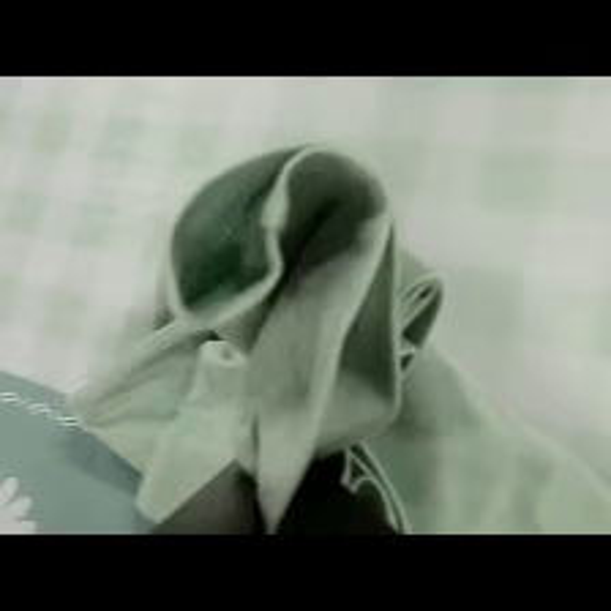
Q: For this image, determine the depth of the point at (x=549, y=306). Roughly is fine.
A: 35 centimetres
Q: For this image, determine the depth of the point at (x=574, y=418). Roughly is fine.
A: 33 centimetres
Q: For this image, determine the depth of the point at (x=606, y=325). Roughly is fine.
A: 33 centimetres
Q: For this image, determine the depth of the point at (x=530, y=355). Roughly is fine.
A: 35 centimetres
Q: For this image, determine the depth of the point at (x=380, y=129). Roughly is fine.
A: 42 centimetres
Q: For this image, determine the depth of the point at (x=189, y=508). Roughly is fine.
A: 14 centimetres
